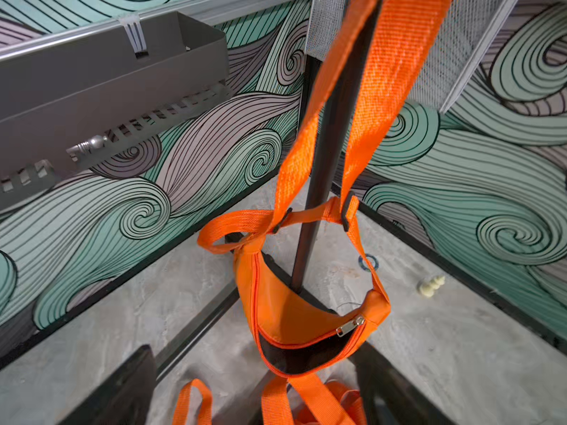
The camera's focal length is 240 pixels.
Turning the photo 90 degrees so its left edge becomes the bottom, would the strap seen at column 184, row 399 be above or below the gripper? Below
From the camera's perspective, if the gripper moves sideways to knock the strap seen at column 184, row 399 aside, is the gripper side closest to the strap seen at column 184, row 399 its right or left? Left
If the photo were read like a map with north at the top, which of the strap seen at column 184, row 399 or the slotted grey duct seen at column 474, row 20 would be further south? The strap
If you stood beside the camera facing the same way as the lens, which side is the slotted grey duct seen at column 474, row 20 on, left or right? Right
